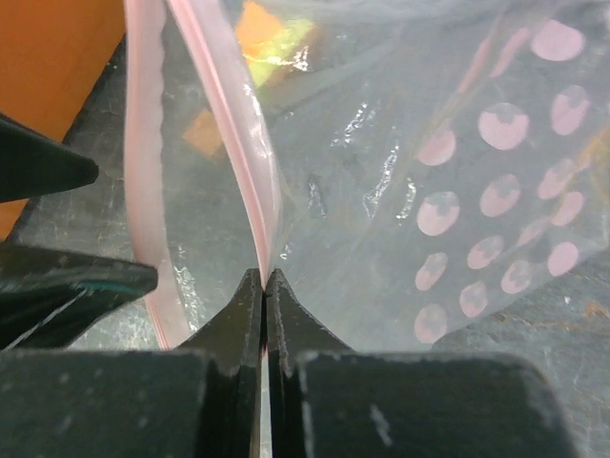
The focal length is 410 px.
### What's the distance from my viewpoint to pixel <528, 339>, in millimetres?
Roughly 334 millimetres.

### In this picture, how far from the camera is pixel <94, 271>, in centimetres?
13.4 centimetres, roughly.

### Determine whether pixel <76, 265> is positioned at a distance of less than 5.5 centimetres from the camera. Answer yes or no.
No.

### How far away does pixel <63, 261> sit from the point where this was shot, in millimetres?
The camera is 125 millimetres from pixel <63, 261>.

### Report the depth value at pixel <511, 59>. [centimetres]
31.8 centimetres from the camera.

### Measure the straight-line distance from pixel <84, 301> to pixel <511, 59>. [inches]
Somewhere around 12.9 inches.

